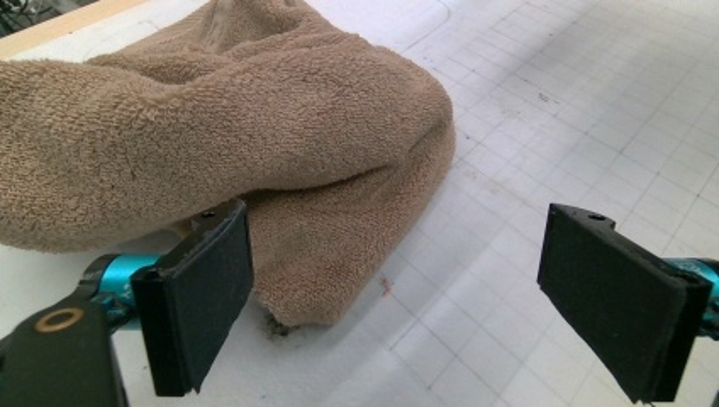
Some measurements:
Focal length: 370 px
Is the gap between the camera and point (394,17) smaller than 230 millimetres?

no

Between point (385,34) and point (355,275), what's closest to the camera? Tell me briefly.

Point (355,275), it seems.

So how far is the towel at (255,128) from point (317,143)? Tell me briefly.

Looks like 27 millimetres.

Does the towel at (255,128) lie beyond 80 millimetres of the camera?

yes

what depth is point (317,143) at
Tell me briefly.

Depth: 158 millimetres.

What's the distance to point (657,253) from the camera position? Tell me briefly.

Somewhere near 202 millimetres.

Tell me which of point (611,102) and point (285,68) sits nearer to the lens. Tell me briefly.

It looks like point (285,68) is nearer.

